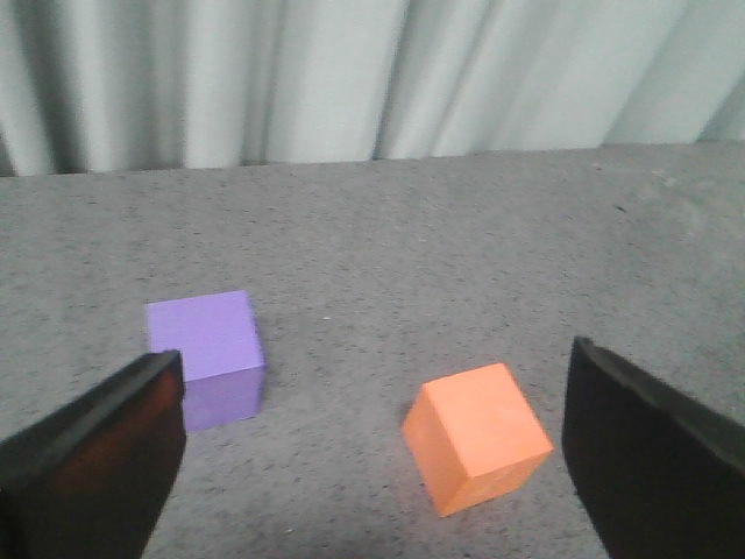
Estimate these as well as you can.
(1) If you trim the photo inward from its left edge, which gets cut off first, the purple cube at (213, 332) or the orange cube at (477, 439)?
[a] the orange cube
[b] the purple cube
Solution: [b]
(2) In standard pixel coordinates, does the purple cube at (213, 332) have a smaller x-coordinate than the orange cube at (477, 439)?
[a] yes
[b] no
Solution: [a]
